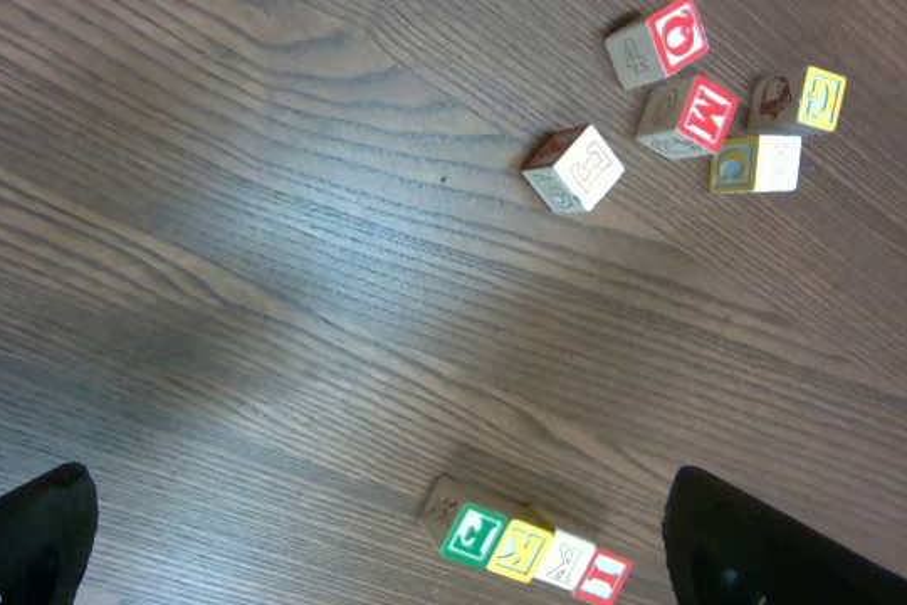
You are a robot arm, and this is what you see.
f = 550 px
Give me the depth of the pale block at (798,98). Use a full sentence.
The depth of the pale block at (798,98) is 29.6 cm.
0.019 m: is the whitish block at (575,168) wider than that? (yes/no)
Yes
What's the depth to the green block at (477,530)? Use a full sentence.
The depth of the green block at (477,530) is 27.1 cm.
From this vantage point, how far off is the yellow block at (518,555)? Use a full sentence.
The yellow block at (518,555) appears at a camera distance of 28.1 cm.
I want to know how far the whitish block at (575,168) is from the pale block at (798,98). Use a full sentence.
The distance of the whitish block at (575,168) from the pale block at (798,98) is about 15.1 cm.
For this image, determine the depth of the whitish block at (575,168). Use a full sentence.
The estimated depth of the whitish block at (575,168) from the camera is 25.9 cm.
